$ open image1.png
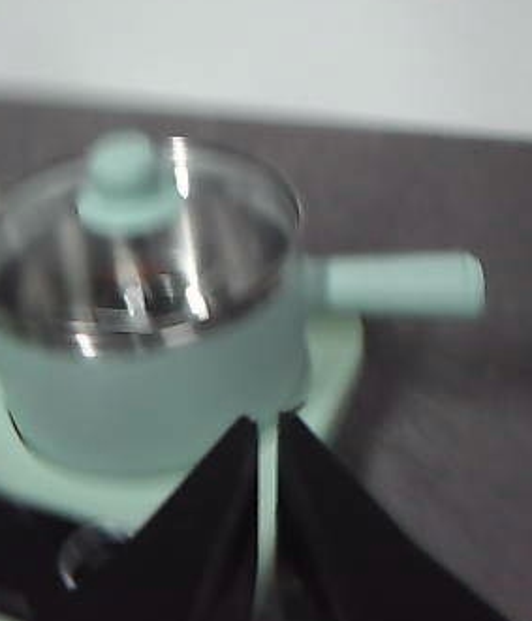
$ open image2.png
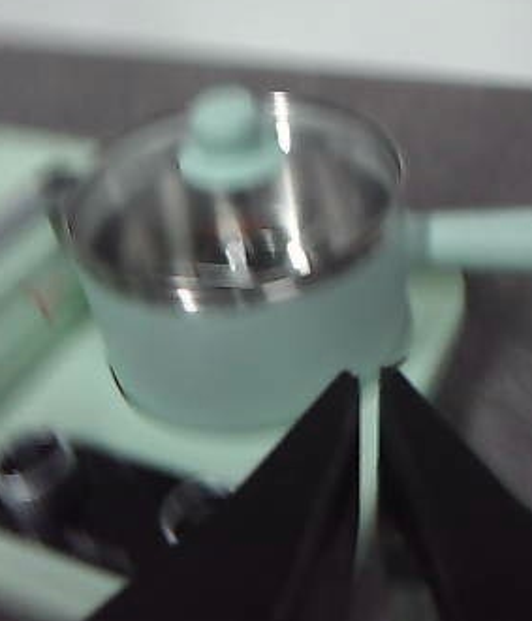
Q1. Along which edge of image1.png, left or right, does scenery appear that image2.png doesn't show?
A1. right

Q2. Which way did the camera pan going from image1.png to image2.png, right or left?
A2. left

